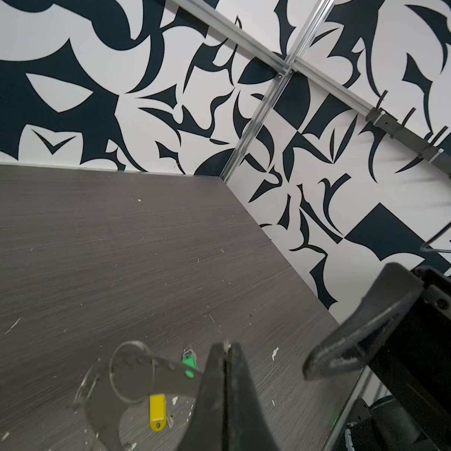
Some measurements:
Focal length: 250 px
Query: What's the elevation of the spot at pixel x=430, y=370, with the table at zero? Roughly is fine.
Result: About 33cm.
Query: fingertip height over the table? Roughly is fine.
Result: About 32cm.
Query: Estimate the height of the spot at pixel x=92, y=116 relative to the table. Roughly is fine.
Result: About 12cm.
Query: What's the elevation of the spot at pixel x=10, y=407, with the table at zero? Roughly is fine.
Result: About 0cm.
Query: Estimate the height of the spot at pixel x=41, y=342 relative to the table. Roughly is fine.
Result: About 0cm.
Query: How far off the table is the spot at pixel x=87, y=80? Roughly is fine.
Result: About 19cm.
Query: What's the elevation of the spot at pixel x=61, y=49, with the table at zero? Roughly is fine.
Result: About 23cm.
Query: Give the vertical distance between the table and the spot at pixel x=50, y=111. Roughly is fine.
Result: About 11cm.
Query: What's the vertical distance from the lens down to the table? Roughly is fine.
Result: About 40cm.
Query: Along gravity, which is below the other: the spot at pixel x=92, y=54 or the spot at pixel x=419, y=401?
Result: The spot at pixel x=92, y=54.
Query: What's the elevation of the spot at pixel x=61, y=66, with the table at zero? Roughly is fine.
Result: About 20cm.
